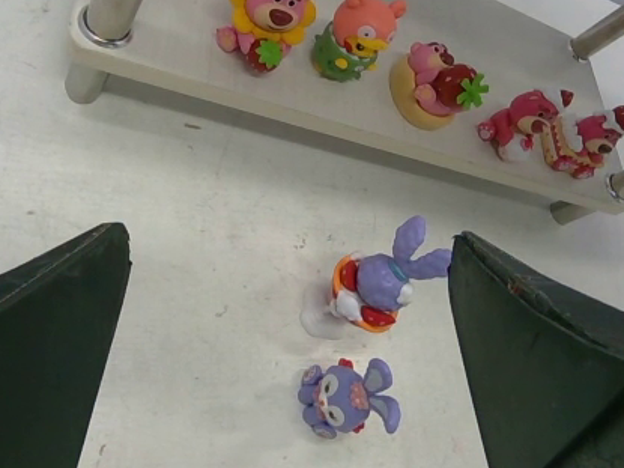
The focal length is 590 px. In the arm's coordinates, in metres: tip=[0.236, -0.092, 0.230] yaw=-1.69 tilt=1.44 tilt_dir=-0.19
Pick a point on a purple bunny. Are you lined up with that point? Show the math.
Purple bunny: pixel (337, 399)
Where the gripper would land if lowered straight down: (92, 384)
Offset right in the picture ≈ 0.126 m
Offset up in the picture ≈ 0.000 m
Picture right, in the arm's axes = (cos(yaw), sin(yaw)) = (cos(-1.69), sin(-1.69)) = (-0.119, -0.993)
Picture up, in the arm's axes = (-sin(yaw), cos(yaw)) = (0.993, -0.119)
Move = offset right × picture right + offset up × picture up = 0.126 × (-0.119, -0.993) + 0.000 × (0.993, -0.119) = (-0.015, -0.125) m
Target = tip + move = (0.236, -0.092) + (-0.015, -0.125) = (0.221, -0.217) m
Length of the move = √((-0.015)² + (-0.125)²) = 0.126 m
Lined up (within 0.02 m)? 0.126 ≥ 0.02, so no
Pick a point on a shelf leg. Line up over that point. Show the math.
Shelf leg: pixel (84, 80)
Where the gripper would land if lowered straight down: (92, 384)
Offset right in the picture ≈ -0.044 m
Offset up in the picture ≈ 0.167 m
Picture right, in the arm's axes = (cos(yaw), sin(yaw)) = (cos(-1.69), sin(-1.69)) = (-0.119, -0.993)
Picture up, in the arm's axes = (-sin(yaw), cos(yaw)) = (0.993, -0.119)
Move = offset right × picture right + offset up × picture up = -0.044 × (-0.119, -0.993) + 0.167 × (0.993, -0.119) = (0.171, 0.024) m
Target = tip + move = (0.236, -0.092) + (0.171, 0.024) = (0.407, -0.068) m
Length of the move = √(0.171² + 0.024²) = 0.173 m
Lined up before moving (within 0.02 m)? 0.173 ≥ 0.02, so no
